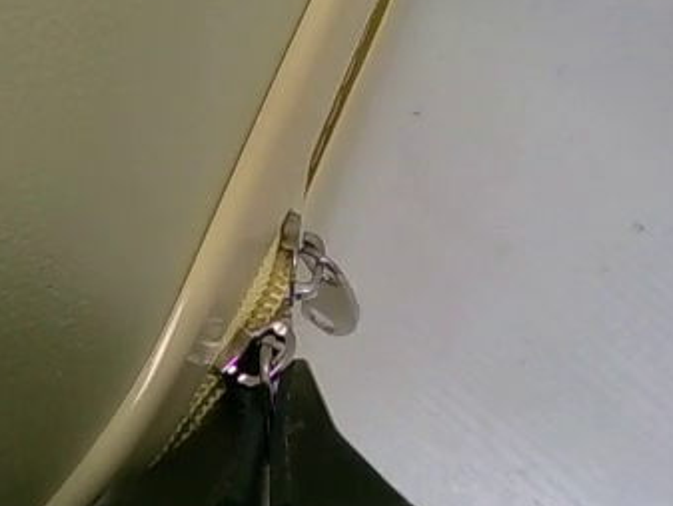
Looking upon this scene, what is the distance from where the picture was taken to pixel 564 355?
25.1 cm

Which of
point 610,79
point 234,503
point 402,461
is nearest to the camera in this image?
point 234,503

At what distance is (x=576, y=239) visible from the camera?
0.271 m

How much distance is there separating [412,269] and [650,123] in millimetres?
107

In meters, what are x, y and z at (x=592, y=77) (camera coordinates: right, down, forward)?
(0.096, -0.066, 0.304)

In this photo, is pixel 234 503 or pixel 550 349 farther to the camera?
pixel 550 349

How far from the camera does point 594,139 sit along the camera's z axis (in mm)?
290

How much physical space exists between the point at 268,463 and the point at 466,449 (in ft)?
0.494

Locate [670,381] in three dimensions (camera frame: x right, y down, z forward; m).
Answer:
(0.103, 0.040, 0.247)

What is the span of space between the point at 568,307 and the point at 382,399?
0.225ft

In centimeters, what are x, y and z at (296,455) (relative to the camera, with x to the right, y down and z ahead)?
(-0.5, 2.5, 9.6)

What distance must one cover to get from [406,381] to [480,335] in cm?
2.9

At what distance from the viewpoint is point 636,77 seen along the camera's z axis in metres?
0.304

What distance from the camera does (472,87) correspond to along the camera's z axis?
30.2 cm

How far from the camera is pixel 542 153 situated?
28.7 centimetres

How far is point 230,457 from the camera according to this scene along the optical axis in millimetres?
96

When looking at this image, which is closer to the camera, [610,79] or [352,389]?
[352,389]

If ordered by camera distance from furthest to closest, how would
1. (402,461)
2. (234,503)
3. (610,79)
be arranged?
(610,79) > (402,461) > (234,503)

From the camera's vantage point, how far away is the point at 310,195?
0.922ft

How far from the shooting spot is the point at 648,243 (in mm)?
270

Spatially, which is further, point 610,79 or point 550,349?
point 610,79

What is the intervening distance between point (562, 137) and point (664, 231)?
49 mm

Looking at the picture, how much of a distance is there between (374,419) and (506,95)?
0.442ft
